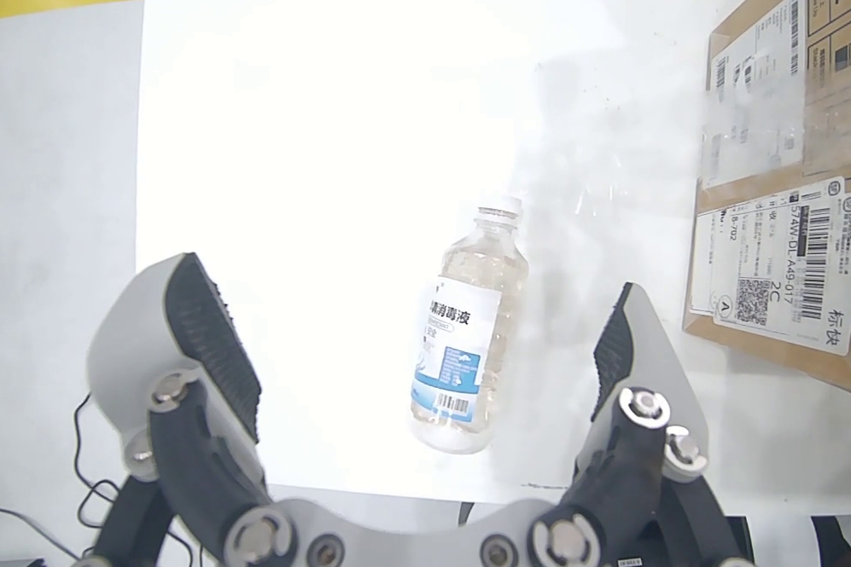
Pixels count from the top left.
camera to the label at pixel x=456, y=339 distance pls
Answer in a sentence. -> The label at pixel x=456, y=339 is at a depth of 11 inches.
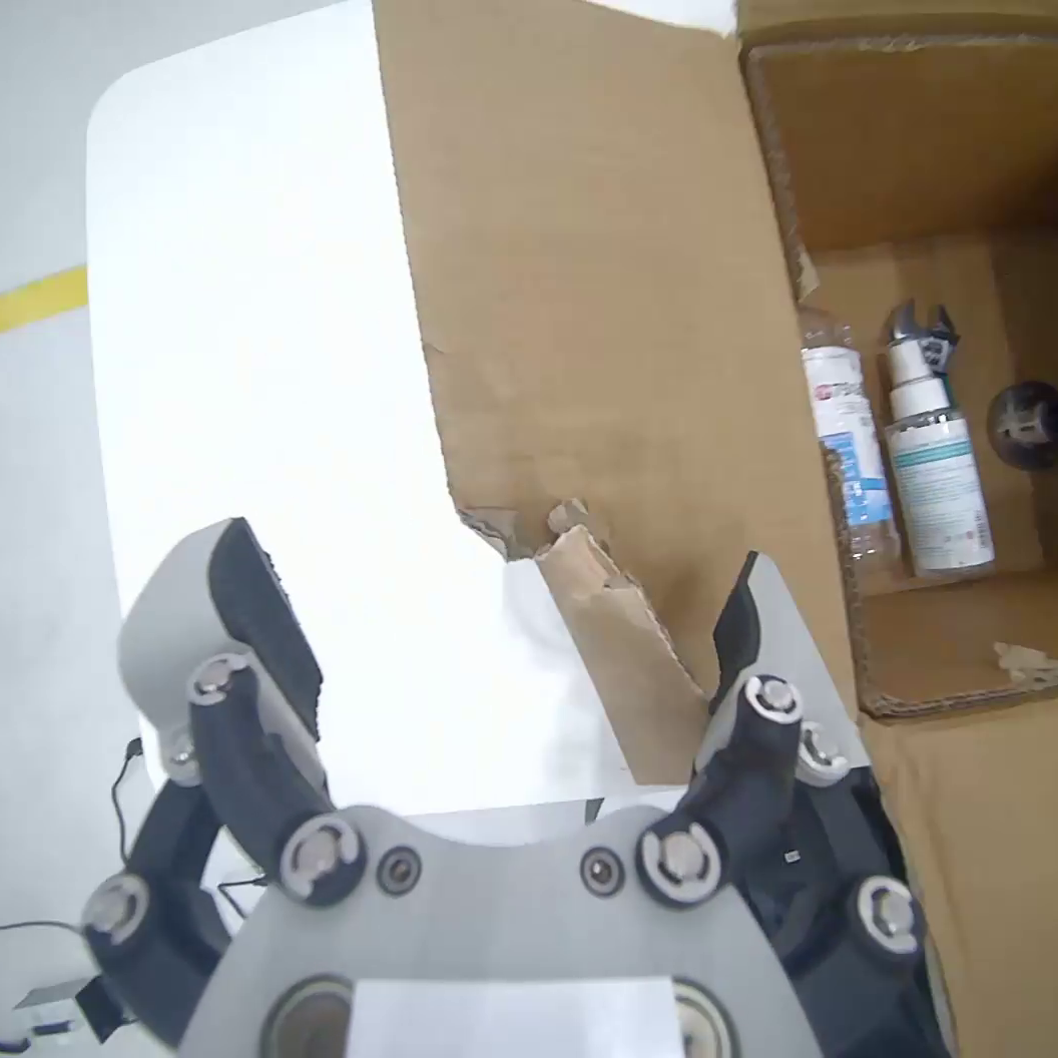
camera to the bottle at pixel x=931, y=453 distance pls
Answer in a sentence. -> The bottle at pixel x=931, y=453 is at a depth of 10 inches.
